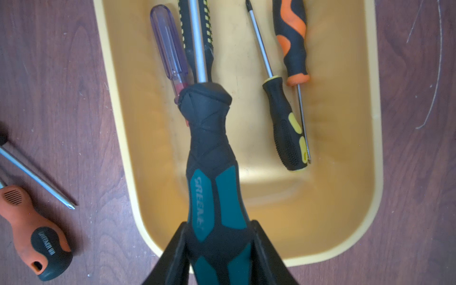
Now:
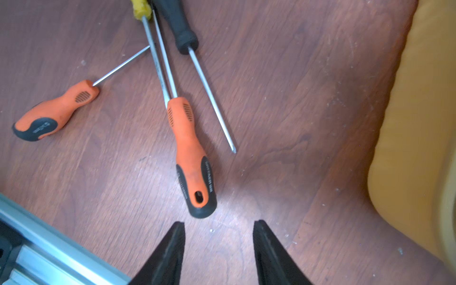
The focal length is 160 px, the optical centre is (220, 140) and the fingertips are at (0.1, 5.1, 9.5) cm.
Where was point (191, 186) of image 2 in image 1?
[25, 260]
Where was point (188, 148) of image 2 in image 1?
[18, 229]
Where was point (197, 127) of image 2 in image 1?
[37, 201]
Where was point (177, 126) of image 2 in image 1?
[5, 214]
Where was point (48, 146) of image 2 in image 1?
out of view
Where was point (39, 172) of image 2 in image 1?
out of view
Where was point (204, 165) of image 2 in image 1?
[37, 237]
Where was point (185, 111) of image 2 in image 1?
[7, 199]
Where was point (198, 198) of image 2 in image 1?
[38, 266]
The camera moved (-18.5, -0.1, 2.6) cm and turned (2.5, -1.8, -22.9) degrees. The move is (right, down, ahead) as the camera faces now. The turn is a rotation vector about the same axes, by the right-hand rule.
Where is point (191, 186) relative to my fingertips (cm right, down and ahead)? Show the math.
Same point in image 1: (25, 260)
Lens distortion: small
Without the rotation = (25, 260) rotated by (-2.5, 1.8, 22.9) degrees = (1, 182)
Parallax in x = 1 - 191 = -190 px
Pixels from centre = 1 - 220 = -219 px
Depth = (focal length * move right - pixels from centre * move ahead) / parallax = (160 * (-18.5) - (-219) * 2.6) / (-190) = (-2960 - (-569.4)) / (-190) = -2390.6 / (-190) = 12.6 cm
Right of the camera ~ -2.3 cm
Down from the camera ~ 3.4 cm
From the fingertips = (right, down, depth) - fingertips = (-2.3, 3.4, 12.6) - (0.1, 5.1, 9.5) = (-2.4, -1.7, 3.1) cm
Between the fingers? no
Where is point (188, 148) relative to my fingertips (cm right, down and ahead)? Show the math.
Same point in image 1: (18, 229)
Lens distortion: small
Without the rotation = (18, 229) rotated by (-2.5, 1.8, 22.9) degrees = (9, 151)
Parallax in x = 9 - 188 = -179 px
Pixels from centre = 9 - 220 = -211 px
Depth = (focal length * move right - pixels from centre * move ahead) / parallax = (160 * (-18.5) - (-211) * 2.6) / (-179) = (-2960 - (-548.6)) / (-179) = -2411.4 / (-179) = 13.5 cm
Right of the camera = (x - centre x) * depth / focal length = (188 - 220) * 13.5 / 160 = -2.7 cm
Down from the camera = (y - centre y) * depth / focal length = (148 - 140) * 13.5 / 160 = 0.7 cm
From the fingertips = (right, down, depth) - fingertips = (-2.7, 0.7, 13.5) - (0.1, 5.1, 9.5) = (-2.8, -4.4, 4.0) cm
Between the fingers? no
